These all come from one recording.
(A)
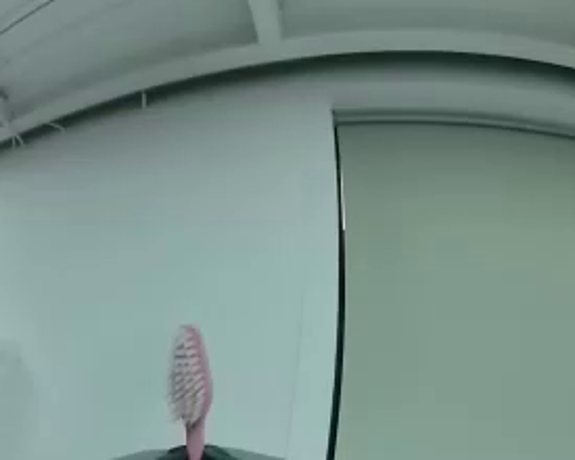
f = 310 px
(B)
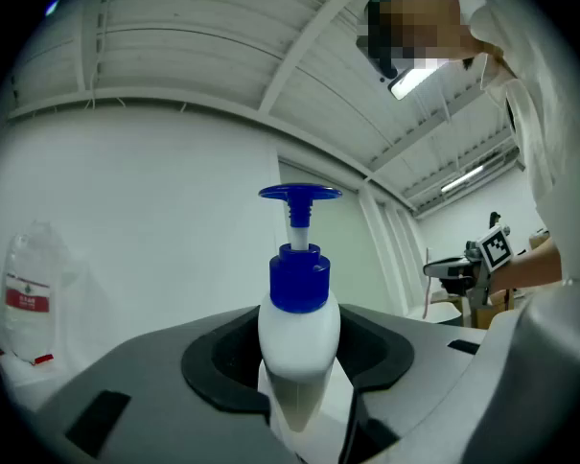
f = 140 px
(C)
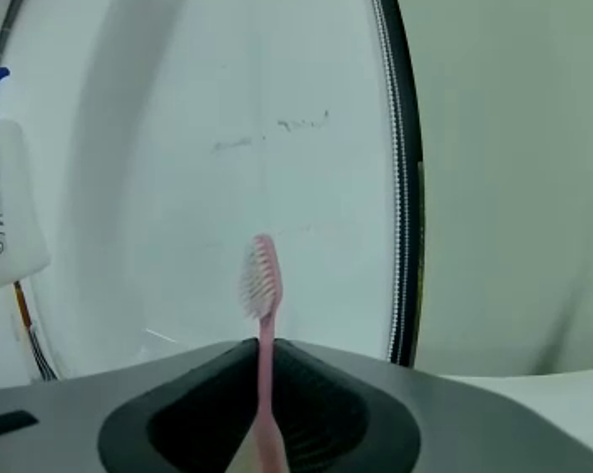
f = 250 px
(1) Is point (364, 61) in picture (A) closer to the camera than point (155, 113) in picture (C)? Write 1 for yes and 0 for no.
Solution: 0
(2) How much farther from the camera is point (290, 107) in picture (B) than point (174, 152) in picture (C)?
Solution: 1.025 metres
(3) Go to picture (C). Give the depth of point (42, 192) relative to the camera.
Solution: About 0.487 metres
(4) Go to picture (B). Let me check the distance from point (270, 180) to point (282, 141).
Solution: About 0.690 metres
